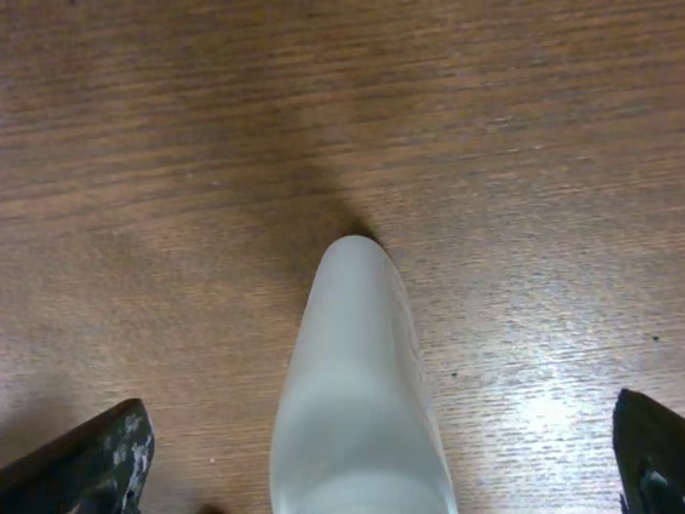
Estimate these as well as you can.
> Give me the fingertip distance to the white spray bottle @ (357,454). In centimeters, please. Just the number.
2.4
